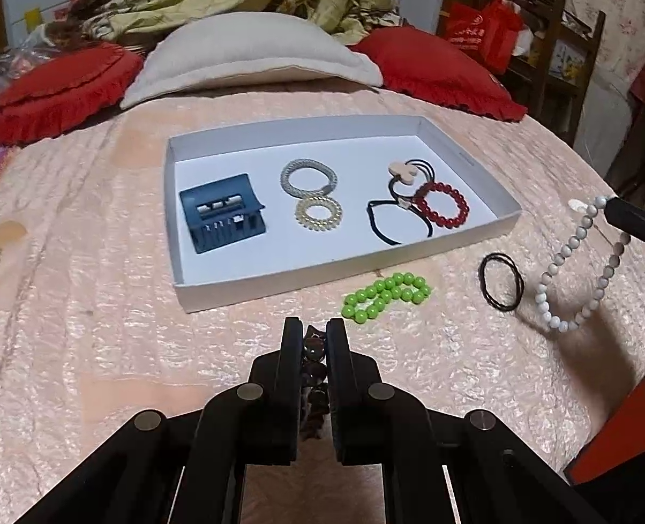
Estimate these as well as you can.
Q: Which one is more in the foreground, the spot at x=85, y=100 or the spot at x=582, y=268?
A: the spot at x=582, y=268
Q: Let me know whether the spot at x=293, y=326 is farther from the camera than 60 millimetres. Yes or no?
A: yes
Q: What depth does the camera see the white tray near x=187, y=291 at? Not visible? Then just say absent.
A: 200 millimetres
Q: Do you have the black elastic in sight? Yes or no?
A: yes
Q: Identify whichever of the peach bedspread near x=100, y=329 and the spot at x=567, y=73 lies farther from the camera. Not visible? Then just say absent.
A: the spot at x=567, y=73
Q: Between the spot at x=143, y=312 and the blue hair clip, which is further from where the shot was taken? Not visible? Then just say absent.
A: the blue hair clip
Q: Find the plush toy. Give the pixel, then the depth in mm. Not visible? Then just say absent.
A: absent
